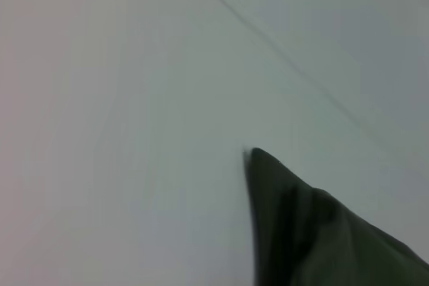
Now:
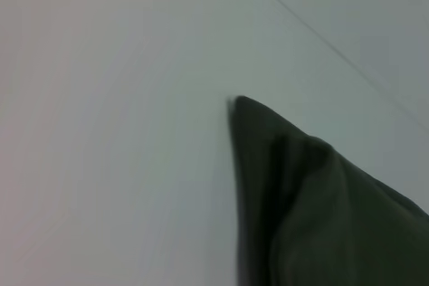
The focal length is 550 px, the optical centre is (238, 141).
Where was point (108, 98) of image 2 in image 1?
[146, 155]
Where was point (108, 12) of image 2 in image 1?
[144, 76]
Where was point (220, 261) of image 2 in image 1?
out of view
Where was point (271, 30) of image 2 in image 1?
[279, 84]
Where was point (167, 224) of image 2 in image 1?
[197, 267]
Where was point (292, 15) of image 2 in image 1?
[296, 69]
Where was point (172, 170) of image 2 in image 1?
[200, 219]
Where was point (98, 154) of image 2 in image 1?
[140, 206]
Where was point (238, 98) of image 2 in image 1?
[253, 150]
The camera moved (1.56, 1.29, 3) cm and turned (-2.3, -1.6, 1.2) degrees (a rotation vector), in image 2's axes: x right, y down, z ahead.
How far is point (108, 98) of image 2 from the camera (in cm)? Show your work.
Same point in image 1: (146, 155)
Lens distortion: small
With the camera's turn undone = (146, 155) rotated by (2.3, 1.6, -1.2) degrees = (162, 135)
Parallax in x = 162 - 108 = 54 px
Pixels from centre = 162 - 238 = -76 px
Depth = (focal length * move right - pixels from centre * move ahead) / parallax = (550 * 1.56 - (-76) * 3) / 54 = (858 - (-228)) / 54 = 1086 / 54 = 20.1 cm
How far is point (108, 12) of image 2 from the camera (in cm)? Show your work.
Same point in image 1: (144, 76)
Lens distortion: small
With the camera's turn undone = (144, 76) rotated by (2.3, 1.6, -1.2) degrees = (158, 56)
Parallax in x = 158 - 108 = 50 px
Pixels from centre = 158 - 238 = -80 px
Depth = (focal length * move right - pixels from centre * move ahead) / parallax = (550 * 1.56 - (-80) * 3) / 50 = (858 - (-240)) / 50 = 1098 / 50 = 22.0 cm
